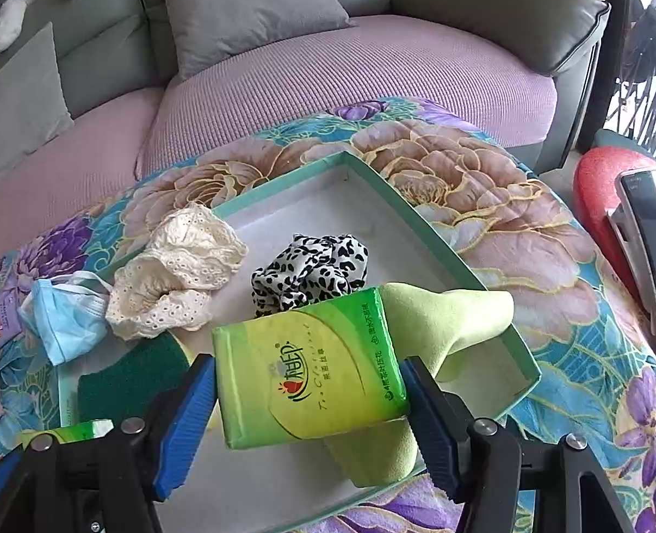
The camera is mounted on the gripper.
### Identify whichever of pixel (43, 266) and the tray at pixel (524, 361) lies farther from the camera.
(A) pixel (43, 266) (B) the tray at pixel (524, 361)
A

### Estimate the distance between the camera and the light green cloth at pixel (441, 316).
(A) 308mm (B) 672mm (C) 65mm (D) 141mm
D

### How big is the depth gap between pixel (525, 235) and pixel (503, 377)?
(A) 50mm (B) 31mm
A

### How far back from the lens is pixel (61, 43)?
(A) 2162mm (B) 1117mm (C) 577mm
C

